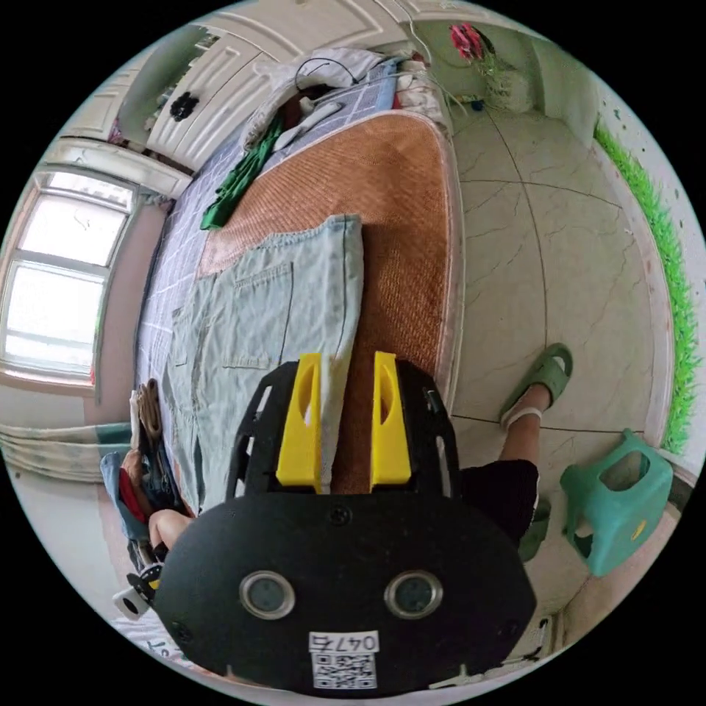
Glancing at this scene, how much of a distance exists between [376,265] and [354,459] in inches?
8.85

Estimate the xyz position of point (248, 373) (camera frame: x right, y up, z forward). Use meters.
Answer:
(-0.173, -0.024, 0.309)

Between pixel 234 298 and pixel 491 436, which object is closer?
pixel 234 298

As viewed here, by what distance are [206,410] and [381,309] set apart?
1.408ft

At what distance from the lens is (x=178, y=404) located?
500 mm

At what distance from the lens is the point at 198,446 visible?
0.412 metres

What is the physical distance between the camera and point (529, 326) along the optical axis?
624 mm

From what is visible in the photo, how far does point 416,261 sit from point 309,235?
0.536 feet

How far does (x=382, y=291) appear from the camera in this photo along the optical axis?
0.725 ft

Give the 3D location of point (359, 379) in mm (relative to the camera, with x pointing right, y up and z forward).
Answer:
(5, -23, 226)

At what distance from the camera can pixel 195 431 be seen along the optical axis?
0.415 m

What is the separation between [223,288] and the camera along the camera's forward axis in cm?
39.1

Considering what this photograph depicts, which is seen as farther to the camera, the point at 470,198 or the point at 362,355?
the point at 470,198

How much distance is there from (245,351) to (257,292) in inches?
4.05

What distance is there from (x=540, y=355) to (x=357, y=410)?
0.806 metres

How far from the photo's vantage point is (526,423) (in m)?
0.440

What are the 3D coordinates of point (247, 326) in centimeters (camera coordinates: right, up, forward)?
(-18.6, 5.6, 32.6)

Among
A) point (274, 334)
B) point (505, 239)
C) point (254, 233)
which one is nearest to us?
point (274, 334)

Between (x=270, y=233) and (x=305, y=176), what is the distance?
0.148 m

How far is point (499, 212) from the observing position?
65.8 centimetres

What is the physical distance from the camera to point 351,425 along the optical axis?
225 millimetres

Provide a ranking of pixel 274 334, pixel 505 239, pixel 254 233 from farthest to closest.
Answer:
pixel 505 239 > pixel 254 233 > pixel 274 334
